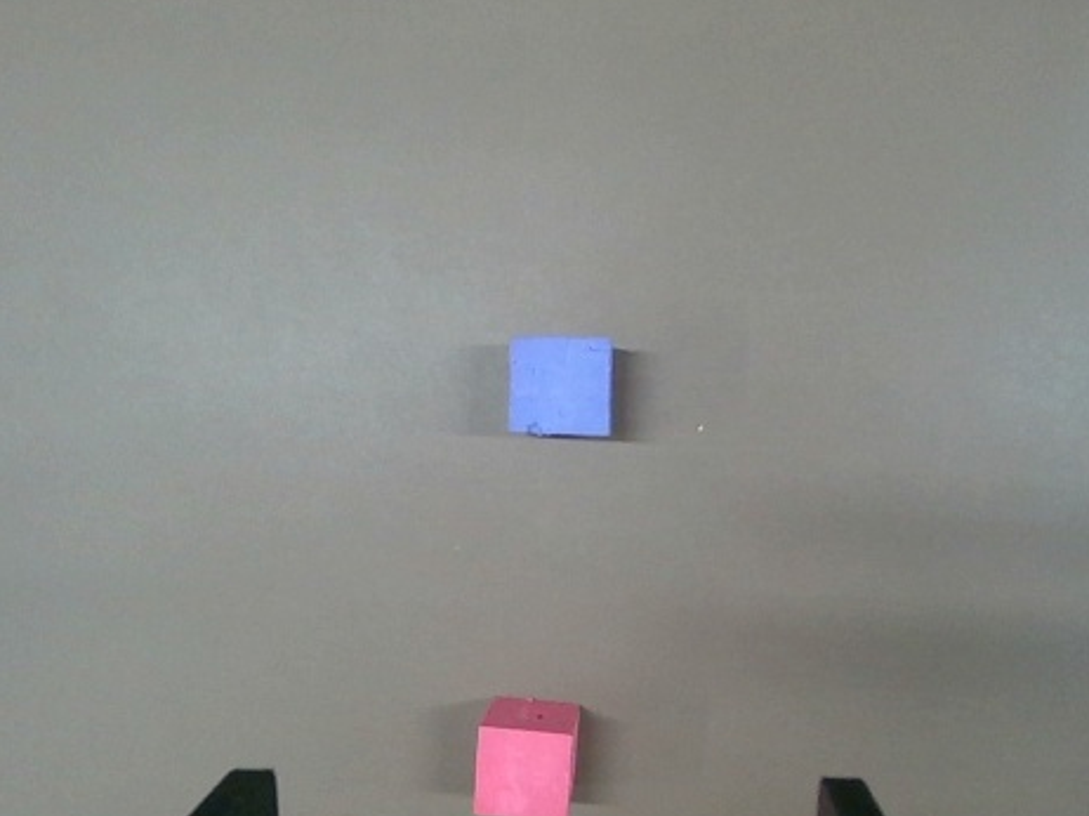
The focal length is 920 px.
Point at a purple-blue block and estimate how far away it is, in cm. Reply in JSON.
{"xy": [559, 373], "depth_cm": 55.2}
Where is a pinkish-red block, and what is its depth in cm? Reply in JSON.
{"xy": [529, 739], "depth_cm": 57.0}
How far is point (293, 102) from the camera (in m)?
0.601
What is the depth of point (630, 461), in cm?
61.3
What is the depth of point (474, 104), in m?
0.598
